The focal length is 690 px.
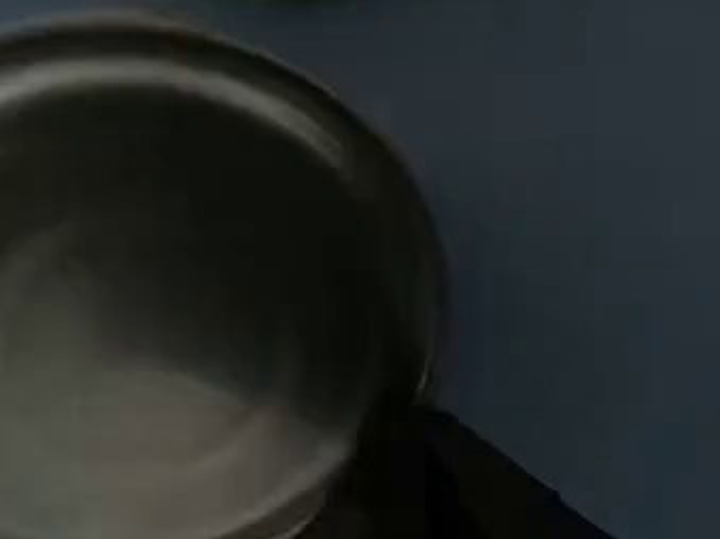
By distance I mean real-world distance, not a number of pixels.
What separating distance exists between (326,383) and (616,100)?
2.95 inches

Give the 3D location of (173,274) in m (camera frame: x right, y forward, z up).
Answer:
(-0.035, 0.128, -0.001)

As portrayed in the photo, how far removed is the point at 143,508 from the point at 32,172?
0.07 metres

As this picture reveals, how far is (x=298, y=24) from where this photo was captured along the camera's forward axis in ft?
0.47

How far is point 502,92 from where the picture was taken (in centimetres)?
13.4

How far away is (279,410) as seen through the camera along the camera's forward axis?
0.13 metres

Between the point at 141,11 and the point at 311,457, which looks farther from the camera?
the point at 141,11

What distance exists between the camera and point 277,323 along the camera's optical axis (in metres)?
0.13

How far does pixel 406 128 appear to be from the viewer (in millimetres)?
139

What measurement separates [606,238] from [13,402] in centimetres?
11.7

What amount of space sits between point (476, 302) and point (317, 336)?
3.4 cm

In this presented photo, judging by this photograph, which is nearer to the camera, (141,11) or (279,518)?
(279,518)

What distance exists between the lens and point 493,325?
13.6 cm

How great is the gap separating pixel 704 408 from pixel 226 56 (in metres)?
0.11

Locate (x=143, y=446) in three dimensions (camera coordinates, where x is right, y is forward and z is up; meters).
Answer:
(-0.041, 0.128, -0.034)

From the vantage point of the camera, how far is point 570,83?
13.1 centimetres

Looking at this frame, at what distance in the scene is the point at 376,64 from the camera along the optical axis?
140mm

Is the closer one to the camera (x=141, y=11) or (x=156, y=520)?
(x=156, y=520)

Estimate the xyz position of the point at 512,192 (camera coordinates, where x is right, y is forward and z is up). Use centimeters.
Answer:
(3.0, 13.4, 1.5)

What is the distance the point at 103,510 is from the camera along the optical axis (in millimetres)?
126

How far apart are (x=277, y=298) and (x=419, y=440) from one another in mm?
47
